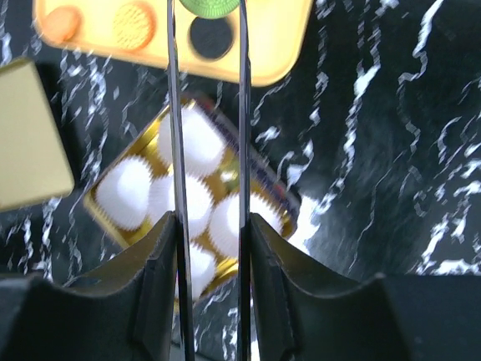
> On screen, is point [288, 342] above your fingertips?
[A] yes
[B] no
B
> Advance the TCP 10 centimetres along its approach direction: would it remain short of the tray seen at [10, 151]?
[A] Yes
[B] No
A
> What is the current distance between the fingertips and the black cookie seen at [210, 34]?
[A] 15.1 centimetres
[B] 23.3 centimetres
B
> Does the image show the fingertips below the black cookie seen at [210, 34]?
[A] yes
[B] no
A
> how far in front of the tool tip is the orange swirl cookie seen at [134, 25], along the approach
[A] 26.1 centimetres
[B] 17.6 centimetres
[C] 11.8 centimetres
A
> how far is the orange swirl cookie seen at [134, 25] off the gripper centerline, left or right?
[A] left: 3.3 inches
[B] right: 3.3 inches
A
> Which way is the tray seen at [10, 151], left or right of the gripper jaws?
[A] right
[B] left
B
